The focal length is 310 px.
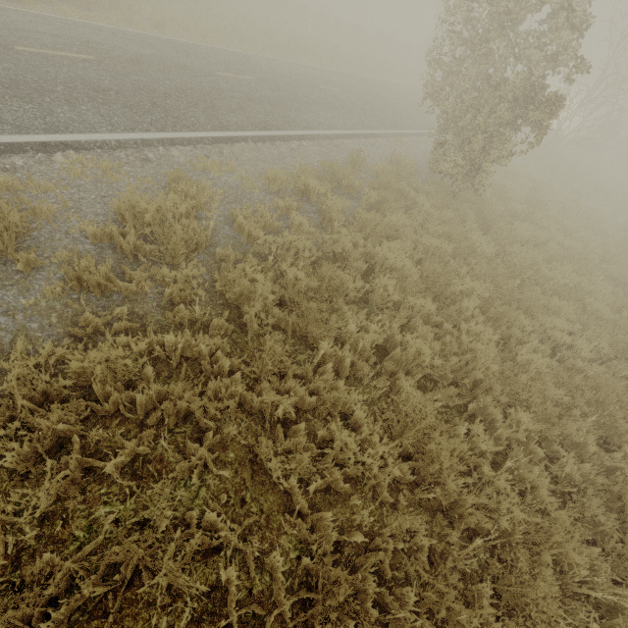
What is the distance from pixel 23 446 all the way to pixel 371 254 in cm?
551

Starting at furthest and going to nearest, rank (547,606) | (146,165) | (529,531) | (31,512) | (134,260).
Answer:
(146,165)
(134,260)
(529,531)
(547,606)
(31,512)

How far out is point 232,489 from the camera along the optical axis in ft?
9.75

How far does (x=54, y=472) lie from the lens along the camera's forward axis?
8.16 ft

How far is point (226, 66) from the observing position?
10.8 metres

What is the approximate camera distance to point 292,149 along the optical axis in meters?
8.42

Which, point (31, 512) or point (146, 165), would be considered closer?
point (31, 512)

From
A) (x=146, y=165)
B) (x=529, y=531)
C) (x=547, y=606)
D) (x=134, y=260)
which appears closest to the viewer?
(x=547, y=606)

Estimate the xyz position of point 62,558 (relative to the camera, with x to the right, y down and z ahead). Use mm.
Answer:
(-1872, 1821, 2336)

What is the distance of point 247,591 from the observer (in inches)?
99.7

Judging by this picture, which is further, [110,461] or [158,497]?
[158,497]

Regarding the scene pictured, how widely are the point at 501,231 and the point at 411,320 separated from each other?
4.79 meters

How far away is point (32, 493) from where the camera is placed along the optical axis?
2.40 m

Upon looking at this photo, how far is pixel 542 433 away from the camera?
4359 millimetres

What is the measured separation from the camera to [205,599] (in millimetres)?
2430

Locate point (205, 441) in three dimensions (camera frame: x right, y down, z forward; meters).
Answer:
(-1.06, 1.24, 3.08)

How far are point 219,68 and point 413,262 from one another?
9.58m

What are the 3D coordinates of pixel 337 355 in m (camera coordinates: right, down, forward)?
(0.30, 0.55, 4.15)

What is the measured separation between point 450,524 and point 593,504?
6.13 ft

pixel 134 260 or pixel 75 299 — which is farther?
pixel 134 260

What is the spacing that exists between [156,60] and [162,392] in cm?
1034

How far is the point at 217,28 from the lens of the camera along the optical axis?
1510cm

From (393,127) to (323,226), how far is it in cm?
937
